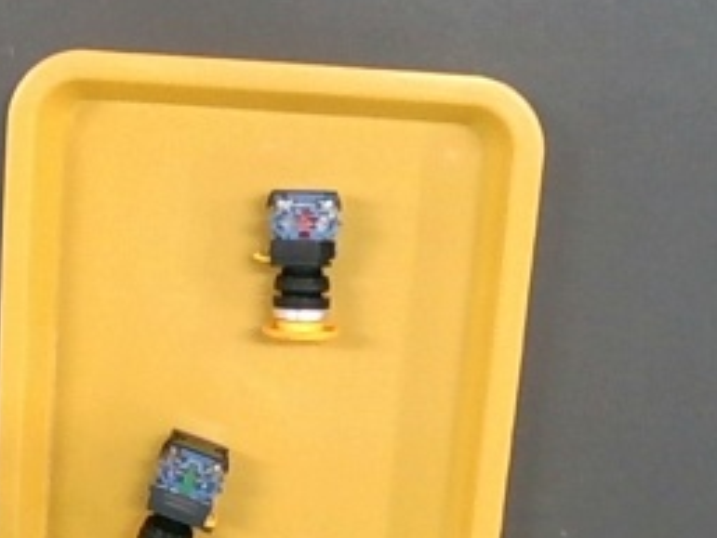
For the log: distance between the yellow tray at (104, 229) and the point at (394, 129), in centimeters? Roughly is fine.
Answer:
16 centimeters
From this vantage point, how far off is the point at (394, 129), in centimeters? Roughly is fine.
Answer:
57 centimeters
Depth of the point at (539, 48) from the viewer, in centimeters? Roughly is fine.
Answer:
57 centimeters
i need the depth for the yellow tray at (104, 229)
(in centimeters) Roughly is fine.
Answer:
56 centimeters
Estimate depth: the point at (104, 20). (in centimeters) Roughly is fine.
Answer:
55 centimeters
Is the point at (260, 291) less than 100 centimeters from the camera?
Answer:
yep
